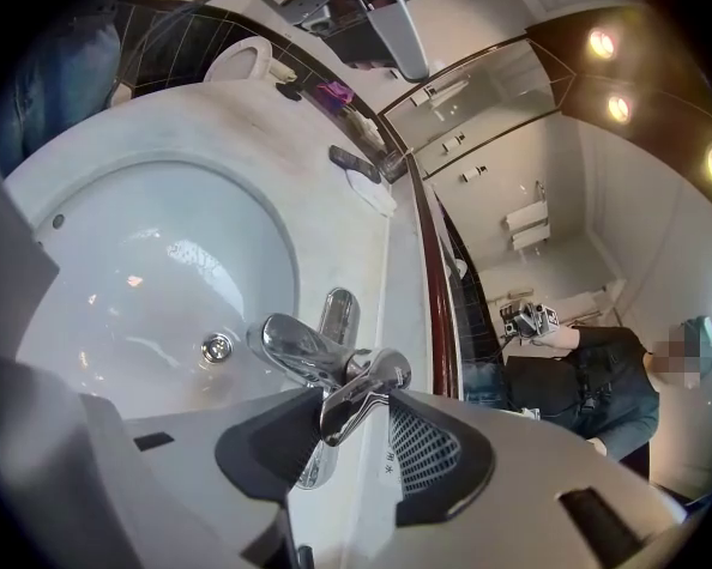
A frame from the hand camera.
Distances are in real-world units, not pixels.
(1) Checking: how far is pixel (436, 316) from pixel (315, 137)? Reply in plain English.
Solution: My estimate is 54.6 cm.
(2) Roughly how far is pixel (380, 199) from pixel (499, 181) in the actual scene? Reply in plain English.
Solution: Around 118.5 cm.
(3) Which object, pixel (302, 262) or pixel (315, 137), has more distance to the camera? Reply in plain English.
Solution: Farther: pixel (315, 137)
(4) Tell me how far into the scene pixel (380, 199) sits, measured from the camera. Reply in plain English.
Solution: I'd estimate 50.5 cm.
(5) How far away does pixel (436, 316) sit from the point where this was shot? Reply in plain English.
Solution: 25.1 cm.
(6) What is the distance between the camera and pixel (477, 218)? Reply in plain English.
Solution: It's 128.0 cm away.
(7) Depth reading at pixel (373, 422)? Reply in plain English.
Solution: Approximately 22.1 cm.
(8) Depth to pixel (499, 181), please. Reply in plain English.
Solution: The camera is 100.4 cm from pixel (499, 181).
